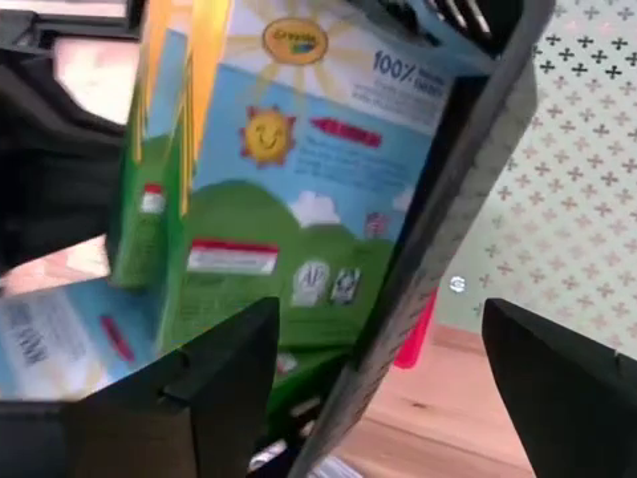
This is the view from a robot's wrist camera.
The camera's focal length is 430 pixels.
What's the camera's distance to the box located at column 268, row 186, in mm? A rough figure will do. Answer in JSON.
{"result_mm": 108}

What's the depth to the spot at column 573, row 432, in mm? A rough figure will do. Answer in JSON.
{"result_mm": 69}

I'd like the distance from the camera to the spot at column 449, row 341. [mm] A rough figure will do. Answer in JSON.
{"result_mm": 357}

